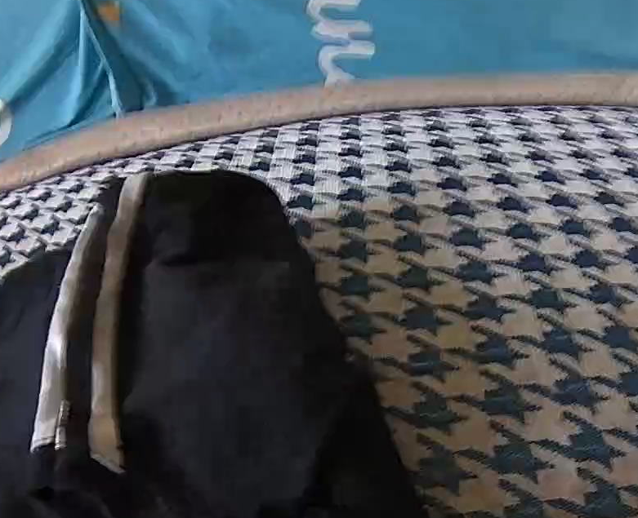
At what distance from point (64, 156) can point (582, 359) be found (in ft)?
1.159

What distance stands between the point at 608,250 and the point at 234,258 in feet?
0.520

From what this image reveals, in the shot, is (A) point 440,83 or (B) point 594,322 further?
(A) point 440,83

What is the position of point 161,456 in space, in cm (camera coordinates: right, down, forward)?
(-4.7, 5.5, 16.7)

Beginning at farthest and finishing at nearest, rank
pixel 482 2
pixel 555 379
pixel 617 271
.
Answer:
1. pixel 482 2
2. pixel 617 271
3. pixel 555 379

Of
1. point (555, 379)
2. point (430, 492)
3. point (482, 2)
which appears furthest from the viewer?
point (482, 2)

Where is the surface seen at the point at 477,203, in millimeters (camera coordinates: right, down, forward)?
(74, -28, 285)

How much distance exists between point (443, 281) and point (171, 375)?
0.387 feet

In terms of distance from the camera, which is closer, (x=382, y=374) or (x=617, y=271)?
(x=382, y=374)

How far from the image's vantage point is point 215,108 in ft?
1.294

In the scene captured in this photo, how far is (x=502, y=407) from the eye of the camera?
194 mm

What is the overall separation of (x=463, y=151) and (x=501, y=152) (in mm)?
21

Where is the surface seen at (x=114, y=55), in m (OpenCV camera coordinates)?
(-0.141, -0.145, 0.390)

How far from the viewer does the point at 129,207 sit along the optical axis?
232 millimetres

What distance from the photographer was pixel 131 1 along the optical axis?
1.263 ft

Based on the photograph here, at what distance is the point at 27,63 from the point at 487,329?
37.7 centimetres

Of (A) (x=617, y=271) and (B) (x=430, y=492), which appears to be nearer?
(B) (x=430, y=492)

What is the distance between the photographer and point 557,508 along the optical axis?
0.160 m

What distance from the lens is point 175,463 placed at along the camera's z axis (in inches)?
6.43

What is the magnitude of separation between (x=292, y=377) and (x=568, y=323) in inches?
4.41

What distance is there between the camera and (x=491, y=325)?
223mm

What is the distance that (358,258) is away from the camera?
0.265 m

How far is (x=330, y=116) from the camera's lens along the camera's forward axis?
0.386 m
